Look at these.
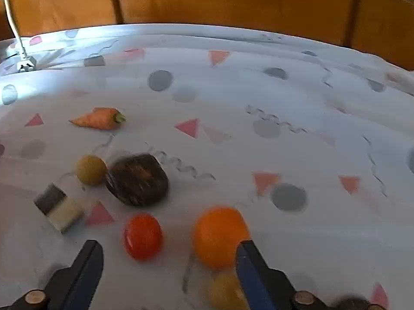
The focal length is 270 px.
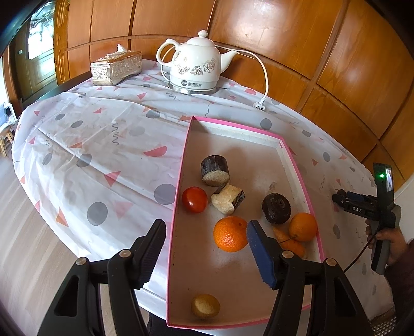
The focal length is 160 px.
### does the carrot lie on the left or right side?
Right

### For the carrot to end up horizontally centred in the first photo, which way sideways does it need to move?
Right

